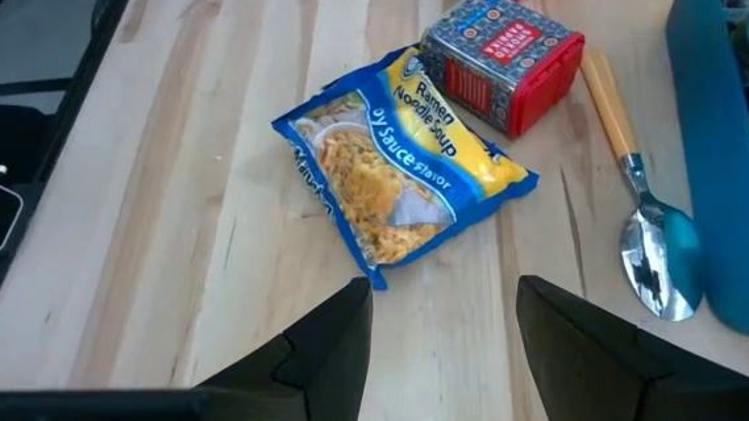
Q1. From the fingertips, how far forward (along the gripper axis) is the packet seen at x=406, y=176? Round it. Reply in plain English.
A1. The along-axis distance from the fingertips to the packet seen at x=406, y=176 works out to 14 centimetres.

Q2. How far apart are the fingertips and the paprika tin seen at x=502, y=54? Round it. Reply in plain English.
A2. From the fingertips, the distance to the paprika tin seen at x=502, y=54 comes to 20 centimetres.

Q3. Is the tool tip left of the packet seen at x=406, y=176?
A3. no

